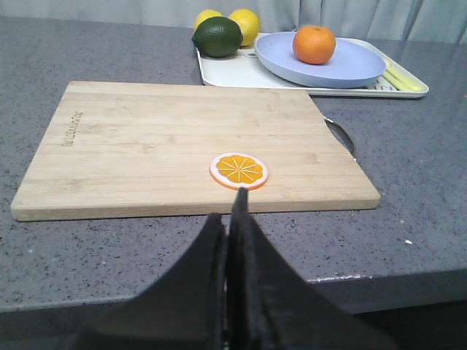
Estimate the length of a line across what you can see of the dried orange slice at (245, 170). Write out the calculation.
Actual size ≈ 5.7 cm
Opposite edges: (209, 170), (267, 170)
Apparent size = 267 - 209 = 58 px
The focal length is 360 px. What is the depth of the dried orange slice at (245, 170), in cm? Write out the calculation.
Distance = focal length * actual size / apparent size = 360 * 5.7 / 58 = 35.4 cm
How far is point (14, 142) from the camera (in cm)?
38.2
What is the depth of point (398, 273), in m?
0.296
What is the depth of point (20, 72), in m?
0.516
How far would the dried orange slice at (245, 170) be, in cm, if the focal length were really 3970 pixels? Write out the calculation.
Distance = focal length * actual size / apparent size = 3970 * 5.7 / 58 = 390.2 cm
